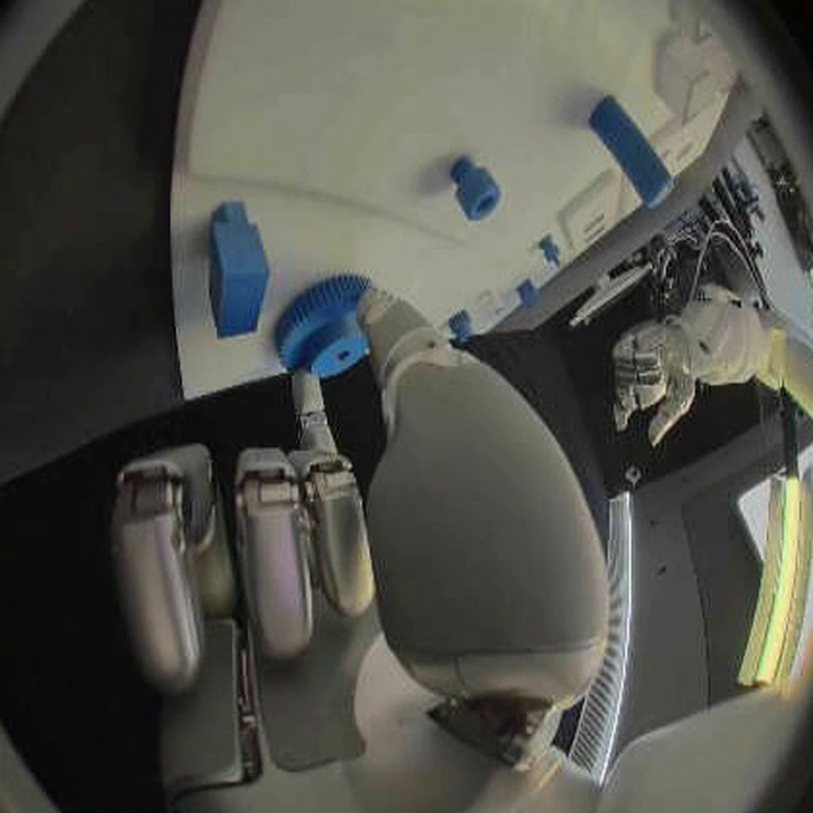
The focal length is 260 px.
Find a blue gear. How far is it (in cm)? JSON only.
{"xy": [320, 335], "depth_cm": 11.5}
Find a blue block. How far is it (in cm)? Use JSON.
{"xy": [240, 273], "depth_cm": 5.3}
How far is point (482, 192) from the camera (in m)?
0.063
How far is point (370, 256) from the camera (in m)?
0.099
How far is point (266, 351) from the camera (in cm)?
12.7
